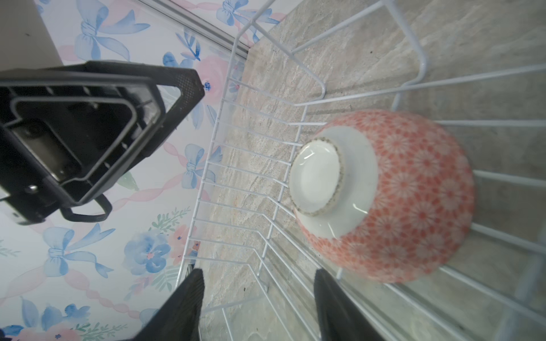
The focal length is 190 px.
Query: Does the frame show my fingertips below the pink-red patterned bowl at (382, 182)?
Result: Yes.
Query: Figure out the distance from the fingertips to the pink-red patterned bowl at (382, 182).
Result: Around 7.8 cm.
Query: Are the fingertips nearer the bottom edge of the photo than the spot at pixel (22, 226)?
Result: Yes.
